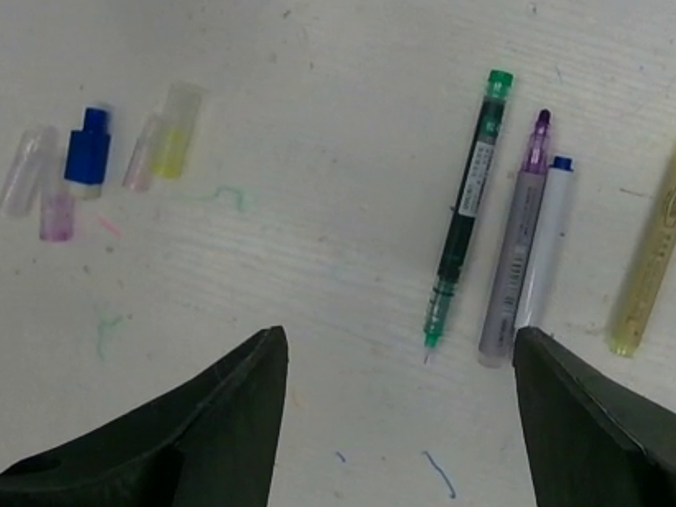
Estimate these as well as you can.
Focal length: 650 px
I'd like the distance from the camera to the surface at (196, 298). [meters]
About 0.30 m
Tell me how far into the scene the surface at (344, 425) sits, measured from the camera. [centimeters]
About 29 cm
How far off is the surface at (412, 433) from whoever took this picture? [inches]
About 11 in
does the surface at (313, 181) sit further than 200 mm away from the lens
Yes
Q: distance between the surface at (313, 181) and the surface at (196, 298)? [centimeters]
About 8 cm
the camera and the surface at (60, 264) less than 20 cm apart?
No
